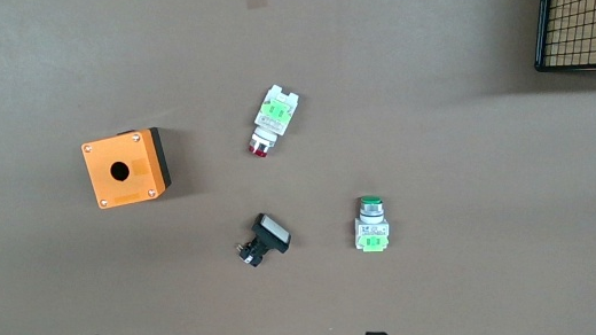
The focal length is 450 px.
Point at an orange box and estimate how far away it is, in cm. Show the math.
Location: (127, 164)
Edges: (91, 177), (164, 159)
Size in pixels = √((164 − 91)² + (177 − 159)²) = 75 px
Real size ≈ 8.5 cm
Distance = focal length × real size ÷ size in pixels = 450 × 8.5 ÷ 75 = 51.0 cm
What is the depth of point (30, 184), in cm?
56.8
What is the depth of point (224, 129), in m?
0.54
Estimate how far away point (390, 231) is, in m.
0.56
